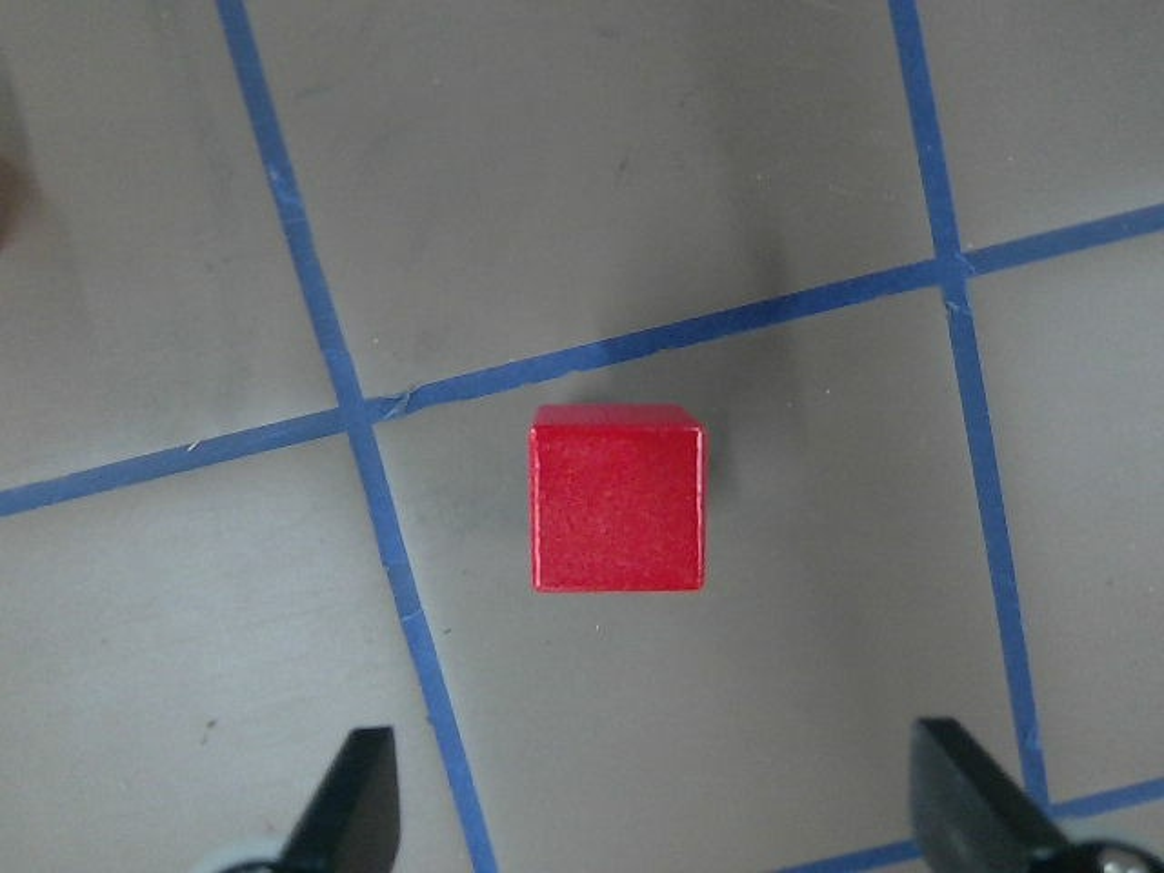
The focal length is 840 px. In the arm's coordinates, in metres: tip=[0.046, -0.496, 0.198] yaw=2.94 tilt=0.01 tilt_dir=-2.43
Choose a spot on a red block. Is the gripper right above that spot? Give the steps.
Red block: at (615, 471)
Spot straight below the gripper: (614, 543)
Offset right in the image ≈ -0.003 m
Offset up in the image ≈ 0.042 m
Image right, in the arm's axes = (cos(yaw), sin(yaw)) = (cos(2.94), sin(2.94)) = (-0.980, 0.200)
Image up, in the arm's axes = (-sin(yaw), cos(yaw)) = (-0.200, -0.980)
Move = offset right * image right + offset up * image up = -0.003 * (-0.980, 0.200) + 0.042 * (-0.200, -0.980) = (-0.005, -0.042) m
Target = tip + move = (0.046, -0.496) + (-0.005, -0.042) = (0.041, -0.538) m
Length of the move = sqrt((-0.005)^2 + (-0.042)^2) = 0.042 m
Lined up (within 0.02 m)? 0.042 >= 0.02, so no
